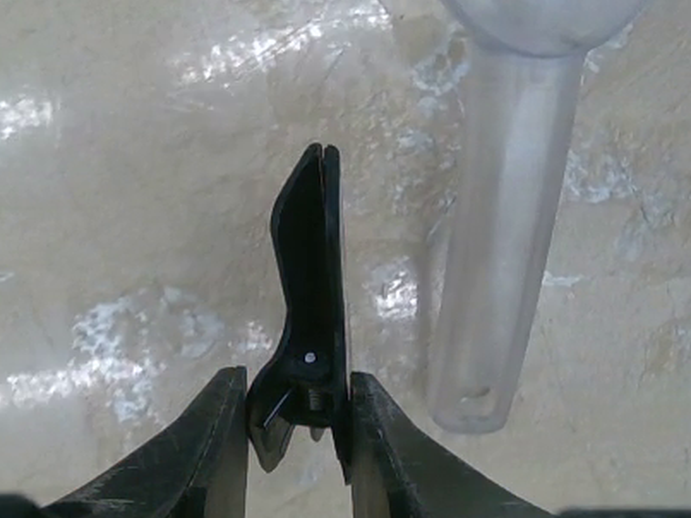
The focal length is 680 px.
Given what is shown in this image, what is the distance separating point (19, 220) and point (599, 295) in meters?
0.185

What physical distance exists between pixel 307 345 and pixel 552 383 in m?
0.123

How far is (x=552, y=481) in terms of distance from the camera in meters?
0.237

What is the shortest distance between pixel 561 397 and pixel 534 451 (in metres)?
0.022

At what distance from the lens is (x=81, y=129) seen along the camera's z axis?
19.8 cm

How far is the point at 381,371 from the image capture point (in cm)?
22.2

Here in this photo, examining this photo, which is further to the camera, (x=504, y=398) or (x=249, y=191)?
(x=504, y=398)

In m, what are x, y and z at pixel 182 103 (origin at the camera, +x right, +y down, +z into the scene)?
(-0.048, -0.045, 0.199)

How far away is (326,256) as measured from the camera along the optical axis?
0.129 metres

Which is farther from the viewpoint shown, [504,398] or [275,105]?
[504,398]

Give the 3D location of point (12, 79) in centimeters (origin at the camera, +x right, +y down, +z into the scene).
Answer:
(-9.7, -5.2, 19.3)

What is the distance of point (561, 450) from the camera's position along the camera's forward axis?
0.769 ft

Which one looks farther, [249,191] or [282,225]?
[249,191]

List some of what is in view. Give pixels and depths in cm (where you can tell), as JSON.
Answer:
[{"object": "clear plastic scoop", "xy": [503, 227]}, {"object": "black clip", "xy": [311, 295], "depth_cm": 13.3}]

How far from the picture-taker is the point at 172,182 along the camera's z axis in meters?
0.204

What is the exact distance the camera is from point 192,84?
0.198 m

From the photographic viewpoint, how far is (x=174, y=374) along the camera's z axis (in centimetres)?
21.7

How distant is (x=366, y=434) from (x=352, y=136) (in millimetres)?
118
